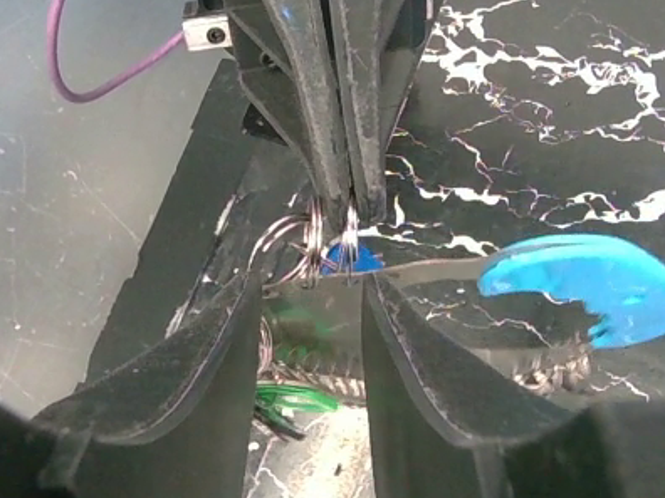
So how far is the spot at pixel (232, 170) from the spot at pixel (538, 124)?
[A] 22.0 centimeters
[B] 47.8 centimeters
[C] 10.1 centimeters
[D] 4.7 centimeters
[A] 22.0 centimeters

Let me know the depth of the spot at pixel (538, 124).
[A] 83.4 centimeters
[B] 12.1 centimeters
[C] 23.0 centimeters
[D] 43.8 centimeters
[D] 43.8 centimeters

Which sits closer to the camera, the spot at pixel (141, 389) or the spot at pixel (120, 52), in this frame?
[A] the spot at pixel (120, 52)
[B] the spot at pixel (141, 389)
[B] the spot at pixel (141, 389)

dist the spot at pixel (548, 191) to the spot at pixel (192, 61)?
[A] 16.9 centimeters
[B] 29.7 centimeters
[B] 29.7 centimeters

Depth reading at the spot at pixel (192, 61)?
[A] 16.0 centimeters
[B] 52.7 centimeters
[C] 35.4 centimeters
[D] 23.8 centimeters
[B] 52.7 centimeters

Find the depth of the spot at pixel (548, 191).
[A] 42.5 centimeters
[B] 68.6 centimeters
[A] 42.5 centimeters

What's the as-the-crow-flies distance from the spot at pixel (120, 52) to the spot at pixel (289, 176)?
[A] 4.4 centimeters
[B] 20.4 centimeters
[C] 9.5 centimeters
[B] 20.4 centimeters

